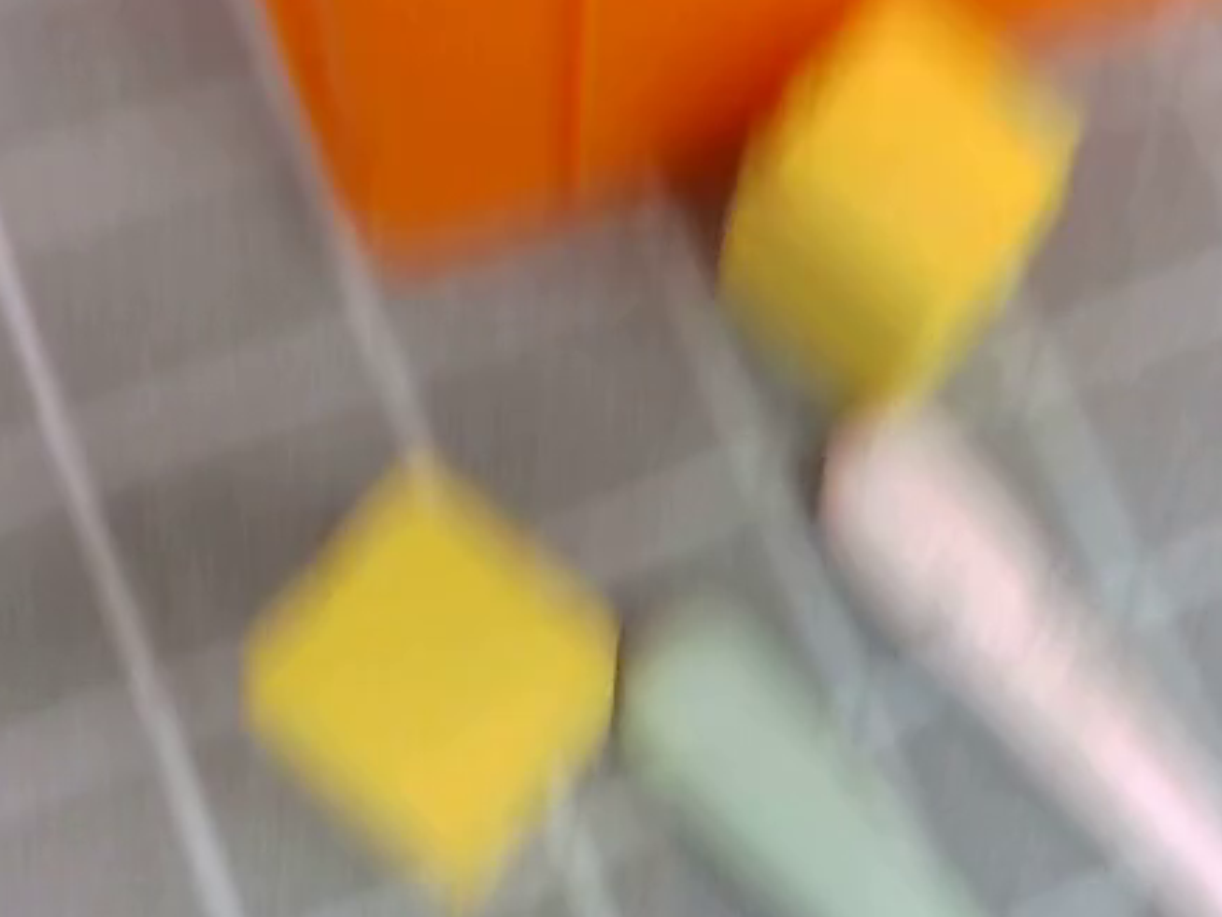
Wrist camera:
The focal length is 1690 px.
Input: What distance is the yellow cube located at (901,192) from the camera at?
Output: Close to 27 centimetres.
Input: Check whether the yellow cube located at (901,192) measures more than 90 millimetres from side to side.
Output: No.
